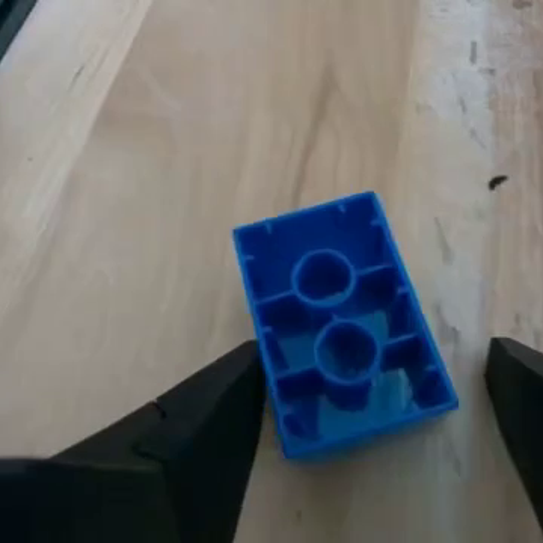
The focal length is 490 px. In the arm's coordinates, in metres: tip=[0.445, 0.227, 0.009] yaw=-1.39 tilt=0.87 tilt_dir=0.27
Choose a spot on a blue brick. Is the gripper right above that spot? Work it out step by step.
Blue brick: at (341, 323)
Spot straight below the gripper: (376, 356)
Gap right in the picture ≈ -0.006 m
Gap up in the picture ≈ 0.000 m
Picture right, in the arm's axes = (cos(yaw), sin(yaw)) = (cos(-1.39), sin(-1.39)) = (0.180, -0.984)
Picture up, in the arm's axes = (-sin(yaw), cos(yaw)) = (0.984, 0.180)
Move = gap right · picture right + gap up · picture up = -0.006 · (0.180, -0.984) + 0.000 · (0.984, 0.180) = (-0.001, 0.006) m
Goal = tip + move = (0.445, 0.227) + (-0.001, 0.006) = (0.444, 0.233) m
Length of the move = √((-0.001)² + 0.006²) = 0.006 m
Lined up (within 0.02 m)? 0.006 < 0.02, so yes
